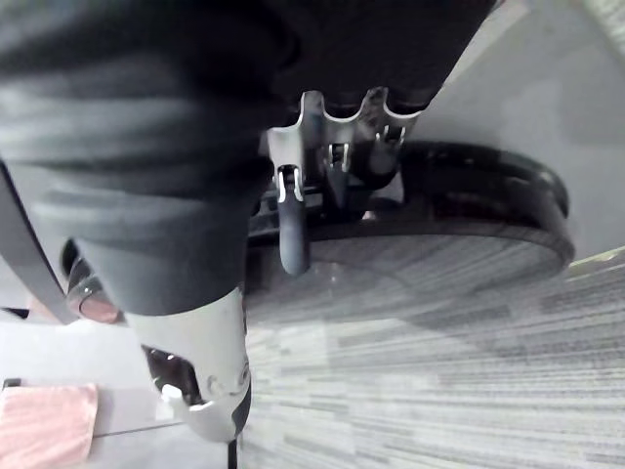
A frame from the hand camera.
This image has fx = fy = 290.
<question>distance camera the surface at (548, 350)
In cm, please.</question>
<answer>48.1 centimeters</answer>
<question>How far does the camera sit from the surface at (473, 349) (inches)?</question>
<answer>23.1 inches</answer>
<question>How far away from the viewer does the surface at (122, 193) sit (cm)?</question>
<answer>5.2 centimeters</answer>
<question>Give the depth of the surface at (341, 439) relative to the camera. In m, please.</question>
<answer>0.876 meters</answer>
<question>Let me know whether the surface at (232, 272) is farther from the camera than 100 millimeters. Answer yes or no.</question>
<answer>no</answer>
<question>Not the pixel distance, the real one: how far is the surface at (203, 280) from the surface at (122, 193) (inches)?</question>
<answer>0.9 inches</answer>
